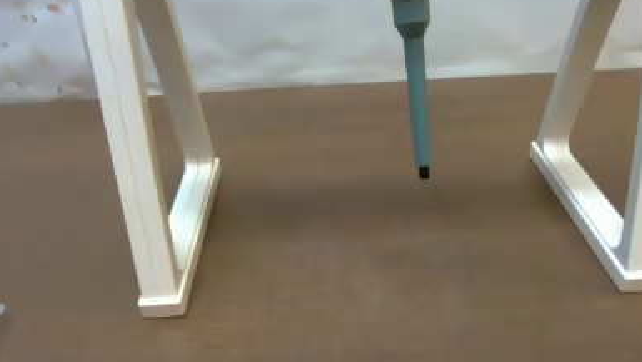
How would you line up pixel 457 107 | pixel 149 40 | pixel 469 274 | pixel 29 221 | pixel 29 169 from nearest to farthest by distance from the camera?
pixel 469 274 < pixel 149 40 < pixel 29 221 < pixel 29 169 < pixel 457 107

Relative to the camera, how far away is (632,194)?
300mm

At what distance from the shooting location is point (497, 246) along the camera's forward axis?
0.36m

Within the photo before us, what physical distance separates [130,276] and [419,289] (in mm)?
186

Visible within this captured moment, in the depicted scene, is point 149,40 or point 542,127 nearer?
point 149,40

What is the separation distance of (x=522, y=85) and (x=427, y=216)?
0.26 meters

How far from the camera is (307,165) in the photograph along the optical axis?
0.46 metres

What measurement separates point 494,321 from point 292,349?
11.5 centimetres

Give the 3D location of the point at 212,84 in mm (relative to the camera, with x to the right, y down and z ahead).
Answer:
(-117, -104, 610)

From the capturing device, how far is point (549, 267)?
1.099 feet

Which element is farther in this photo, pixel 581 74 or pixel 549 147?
pixel 549 147

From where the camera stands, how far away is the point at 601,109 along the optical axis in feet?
1.71

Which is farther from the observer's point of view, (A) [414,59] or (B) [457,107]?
(B) [457,107]

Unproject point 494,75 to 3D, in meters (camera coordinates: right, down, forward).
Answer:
(0.191, -0.115, 0.604)

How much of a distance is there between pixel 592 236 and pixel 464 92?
26.4 cm

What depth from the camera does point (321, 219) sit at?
0.40 metres

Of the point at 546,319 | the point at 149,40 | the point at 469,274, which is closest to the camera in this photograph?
the point at 546,319

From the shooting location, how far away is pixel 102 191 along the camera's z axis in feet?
1.47

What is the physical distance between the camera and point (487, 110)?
20.97 inches

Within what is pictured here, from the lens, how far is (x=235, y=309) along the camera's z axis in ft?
1.06

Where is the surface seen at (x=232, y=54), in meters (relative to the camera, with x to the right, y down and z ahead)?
(-0.093, -0.133, 0.595)

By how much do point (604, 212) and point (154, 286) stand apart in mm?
292

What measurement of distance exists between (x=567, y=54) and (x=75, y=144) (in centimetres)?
42.8
